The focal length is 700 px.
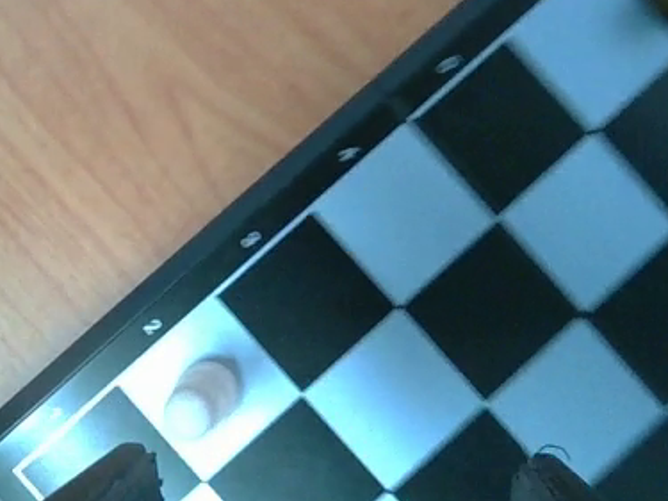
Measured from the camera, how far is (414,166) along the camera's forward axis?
171 mm

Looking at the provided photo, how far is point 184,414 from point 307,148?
70mm

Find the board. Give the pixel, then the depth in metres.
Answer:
(353,148), 0.171 metres

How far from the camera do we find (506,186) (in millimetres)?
171

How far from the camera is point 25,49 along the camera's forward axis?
0.609ft

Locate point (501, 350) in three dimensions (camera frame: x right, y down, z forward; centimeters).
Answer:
(4.1, 2.4, 17.0)

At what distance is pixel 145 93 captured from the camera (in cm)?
18.6

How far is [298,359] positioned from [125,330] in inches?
1.67

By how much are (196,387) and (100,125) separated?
81 millimetres

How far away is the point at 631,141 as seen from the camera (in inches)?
6.78

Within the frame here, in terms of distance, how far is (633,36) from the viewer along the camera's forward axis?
6.81 inches

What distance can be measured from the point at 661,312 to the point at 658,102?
0.052 m

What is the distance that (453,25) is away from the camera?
17.3cm

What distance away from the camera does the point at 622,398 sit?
6.72 inches

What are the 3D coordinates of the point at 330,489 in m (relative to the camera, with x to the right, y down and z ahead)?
(-0.001, 0.058, 0.169)
